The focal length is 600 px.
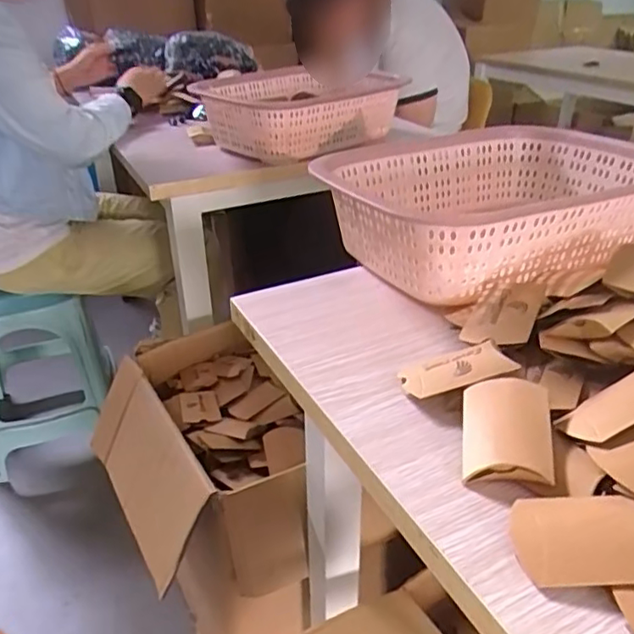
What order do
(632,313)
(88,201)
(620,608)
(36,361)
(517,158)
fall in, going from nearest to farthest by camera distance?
1. (620,608)
2. (632,313)
3. (517,158)
4. (88,201)
5. (36,361)

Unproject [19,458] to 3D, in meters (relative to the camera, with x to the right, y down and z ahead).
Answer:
(-0.729, 0.347, 1.464)

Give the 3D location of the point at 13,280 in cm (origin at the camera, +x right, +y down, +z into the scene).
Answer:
(-71.0, -8.6, 139.4)

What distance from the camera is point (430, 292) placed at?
0.572 m

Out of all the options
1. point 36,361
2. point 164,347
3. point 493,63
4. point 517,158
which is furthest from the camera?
point 493,63

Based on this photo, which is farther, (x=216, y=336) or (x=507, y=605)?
(x=216, y=336)

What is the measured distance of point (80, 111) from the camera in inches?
50.69

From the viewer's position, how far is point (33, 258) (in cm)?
139.7

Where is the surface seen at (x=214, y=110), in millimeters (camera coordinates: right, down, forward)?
(-211, -424, 1225)

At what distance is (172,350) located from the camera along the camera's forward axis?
1.047 m

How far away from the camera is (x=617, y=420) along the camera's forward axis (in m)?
0.389

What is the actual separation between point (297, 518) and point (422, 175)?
1.548 ft

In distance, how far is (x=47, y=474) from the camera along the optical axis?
1433 mm

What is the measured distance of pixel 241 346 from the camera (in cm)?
107.9

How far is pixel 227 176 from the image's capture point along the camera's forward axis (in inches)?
40.24

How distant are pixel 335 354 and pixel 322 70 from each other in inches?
49.41

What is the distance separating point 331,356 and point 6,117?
0.967 meters

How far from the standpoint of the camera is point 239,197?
106.8cm

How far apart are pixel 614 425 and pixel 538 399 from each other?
49 mm

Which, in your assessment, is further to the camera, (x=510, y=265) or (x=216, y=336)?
(x=216, y=336)

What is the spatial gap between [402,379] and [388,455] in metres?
0.078

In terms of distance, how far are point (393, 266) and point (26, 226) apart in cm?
110.1

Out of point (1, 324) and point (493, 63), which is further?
point (493, 63)
